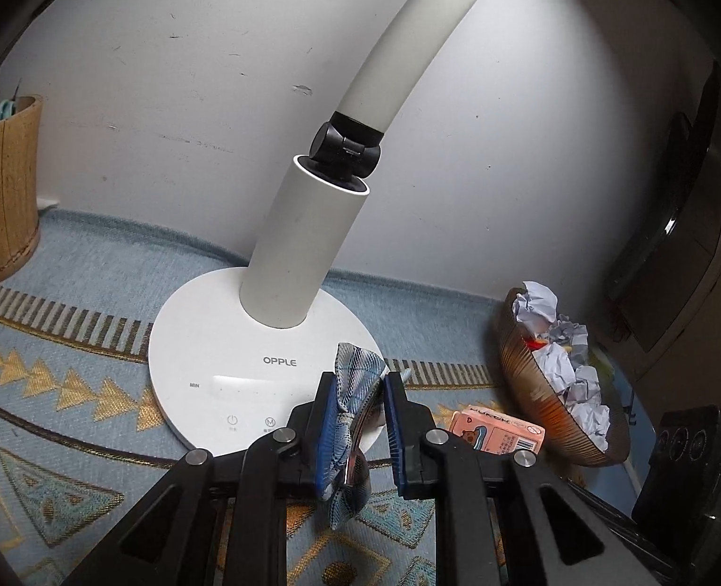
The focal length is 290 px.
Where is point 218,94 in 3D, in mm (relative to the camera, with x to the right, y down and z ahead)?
(-94, -133, 143)

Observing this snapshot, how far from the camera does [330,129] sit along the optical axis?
0.418 feet

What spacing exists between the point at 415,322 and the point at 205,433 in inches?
8.05

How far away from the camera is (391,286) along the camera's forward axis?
28.4cm

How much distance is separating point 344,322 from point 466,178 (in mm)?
169

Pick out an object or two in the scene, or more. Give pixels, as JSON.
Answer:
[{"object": "blue plaid bow hair clip", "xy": [355, 373]}, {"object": "cork pen holder", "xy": [7, 190]}]

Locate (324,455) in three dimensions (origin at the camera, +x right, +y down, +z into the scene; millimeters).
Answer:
(-10, 47, 75)

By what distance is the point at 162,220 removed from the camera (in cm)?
18.5

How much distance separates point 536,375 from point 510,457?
0.480 ft

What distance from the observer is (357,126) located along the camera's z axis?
0.413 ft

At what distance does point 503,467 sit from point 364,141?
0.148 metres

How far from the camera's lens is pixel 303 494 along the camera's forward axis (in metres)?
0.062

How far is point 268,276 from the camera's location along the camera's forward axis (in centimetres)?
15.3

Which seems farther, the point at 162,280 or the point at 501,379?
the point at 501,379

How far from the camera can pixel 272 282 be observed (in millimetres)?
154

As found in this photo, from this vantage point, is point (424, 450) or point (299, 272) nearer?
point (424, 450)

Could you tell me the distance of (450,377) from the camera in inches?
9.01

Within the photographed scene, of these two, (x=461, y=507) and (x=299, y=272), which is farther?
(x=299, y=272)
